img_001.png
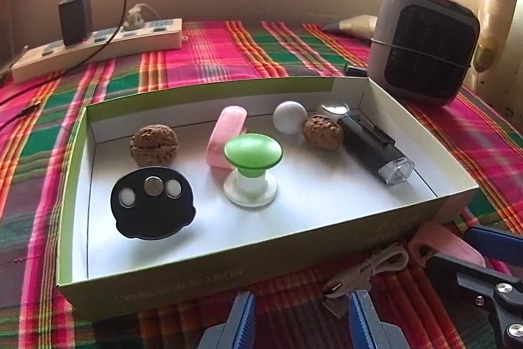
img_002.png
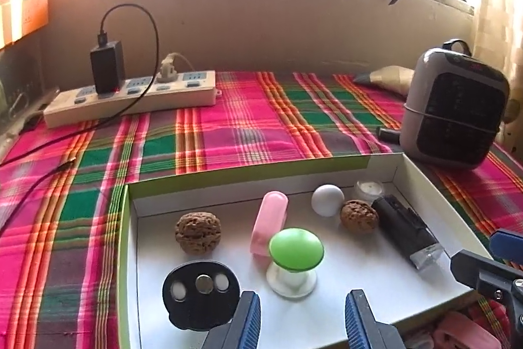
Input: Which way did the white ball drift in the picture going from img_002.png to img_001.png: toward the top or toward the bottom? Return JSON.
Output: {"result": "toward the top"}
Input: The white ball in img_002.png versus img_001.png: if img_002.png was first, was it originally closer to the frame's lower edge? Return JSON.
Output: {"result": "yes"}
